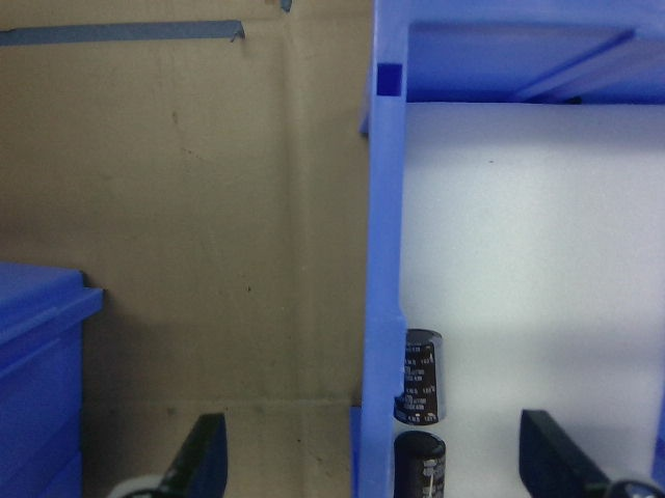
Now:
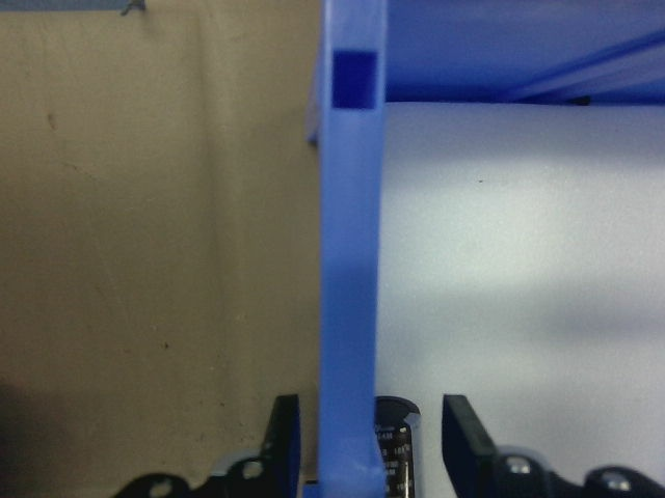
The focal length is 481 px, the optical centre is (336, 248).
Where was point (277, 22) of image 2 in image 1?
[339, 45]
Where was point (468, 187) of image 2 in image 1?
[483, 168]
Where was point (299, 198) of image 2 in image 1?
[352, 176]
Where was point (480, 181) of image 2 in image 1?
[492, 163]
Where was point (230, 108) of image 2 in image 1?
[302, 108]
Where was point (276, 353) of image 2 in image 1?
[332, 296]
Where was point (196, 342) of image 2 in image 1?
[272, 286]
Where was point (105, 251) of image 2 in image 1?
[208, 214]
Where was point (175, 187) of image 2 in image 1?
[260, 166]
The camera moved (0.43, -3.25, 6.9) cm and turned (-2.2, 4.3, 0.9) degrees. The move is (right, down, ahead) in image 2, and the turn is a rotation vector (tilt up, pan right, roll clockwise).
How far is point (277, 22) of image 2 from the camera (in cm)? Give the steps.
Match in image 1: (339, 45)
Lens distortion: small
Without the rotation = (339, 45) rotated by (2.2, -4.3, -0.9) degrees = (299, 23)
Parallax in x = 299 - 277 = 22 px
Pixels from centre = 299 - 336 = -37 px
Depth = (focal length × move right - pixels from centre × move ahead) / parallax = (481 × 0.43 - (-37) × 6.9) / 22 = (206.83 - (-255.3)) / 22 = 462.13 / 22 = 21.0 cm
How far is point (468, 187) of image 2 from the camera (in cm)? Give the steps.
Match in image 1: (483, 168)
Lens distortion: small
Without the rotation = (483, 168) rotated by (2.2, -4.3, -0.9) degrees = (444, 149)
Parallax in y = 149 - 187 = -38 px
Pixels from centre = 149 - 248 = -99 px
Depth = (focal length × move down - pixels from centre × move ahead) / parallax = (481 × (-3.25) - (-99) × 6.9) / (-38) = (-1563.25 - (-683.1)) / (-38) = -880.15 / (-38) = 23.2 cm
